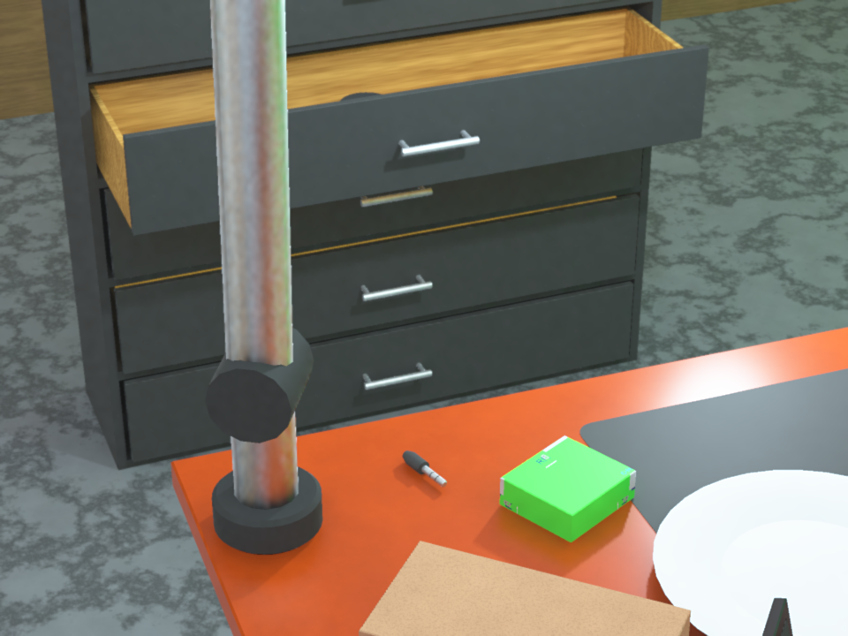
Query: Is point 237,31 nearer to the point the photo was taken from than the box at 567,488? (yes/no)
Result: Yes.
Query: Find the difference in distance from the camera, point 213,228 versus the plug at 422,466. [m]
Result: Roughly 1.11 m.
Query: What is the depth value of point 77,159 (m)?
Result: Roughly 2.64 m.
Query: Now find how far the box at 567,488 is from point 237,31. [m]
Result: Roughly 0.49 m.
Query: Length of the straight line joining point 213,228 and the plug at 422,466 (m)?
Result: Roughly 1.19 m.
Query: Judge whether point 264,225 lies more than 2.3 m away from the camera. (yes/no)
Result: No.
